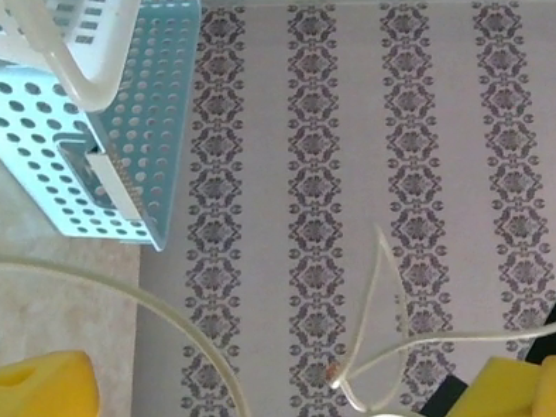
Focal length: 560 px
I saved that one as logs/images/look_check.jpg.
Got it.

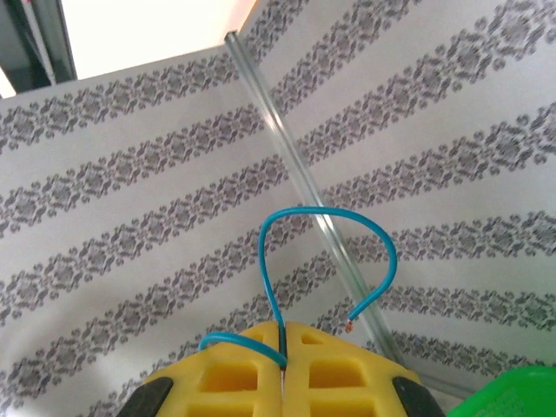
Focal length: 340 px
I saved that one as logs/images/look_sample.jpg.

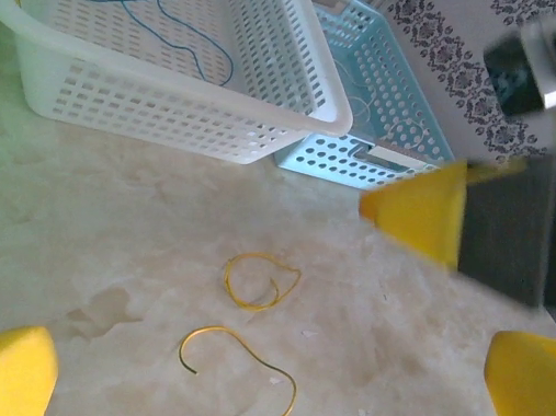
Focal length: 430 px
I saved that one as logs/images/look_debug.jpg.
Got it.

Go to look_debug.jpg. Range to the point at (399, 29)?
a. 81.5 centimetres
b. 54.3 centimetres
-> a
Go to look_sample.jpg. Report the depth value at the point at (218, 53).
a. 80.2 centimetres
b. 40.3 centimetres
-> a
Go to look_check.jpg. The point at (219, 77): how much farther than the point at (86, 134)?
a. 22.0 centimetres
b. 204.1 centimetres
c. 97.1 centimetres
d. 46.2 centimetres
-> d
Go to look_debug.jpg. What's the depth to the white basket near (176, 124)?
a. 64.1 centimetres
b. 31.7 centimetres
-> b
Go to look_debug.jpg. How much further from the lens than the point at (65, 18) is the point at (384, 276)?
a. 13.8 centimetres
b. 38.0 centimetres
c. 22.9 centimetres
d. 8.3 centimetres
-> d
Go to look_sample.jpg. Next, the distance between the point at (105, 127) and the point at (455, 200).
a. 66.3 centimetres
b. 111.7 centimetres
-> a
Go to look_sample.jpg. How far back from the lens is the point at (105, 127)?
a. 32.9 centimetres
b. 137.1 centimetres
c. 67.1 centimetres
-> c
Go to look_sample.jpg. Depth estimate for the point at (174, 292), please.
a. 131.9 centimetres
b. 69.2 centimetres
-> b
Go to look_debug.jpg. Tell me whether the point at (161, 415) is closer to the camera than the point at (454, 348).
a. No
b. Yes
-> b
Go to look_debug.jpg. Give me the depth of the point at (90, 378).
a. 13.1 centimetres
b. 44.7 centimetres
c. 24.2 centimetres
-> c
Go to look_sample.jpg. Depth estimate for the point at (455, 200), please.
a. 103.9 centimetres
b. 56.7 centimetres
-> b
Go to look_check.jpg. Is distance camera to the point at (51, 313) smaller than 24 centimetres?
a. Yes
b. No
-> b
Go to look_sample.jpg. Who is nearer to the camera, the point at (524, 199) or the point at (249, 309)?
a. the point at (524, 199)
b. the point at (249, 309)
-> a
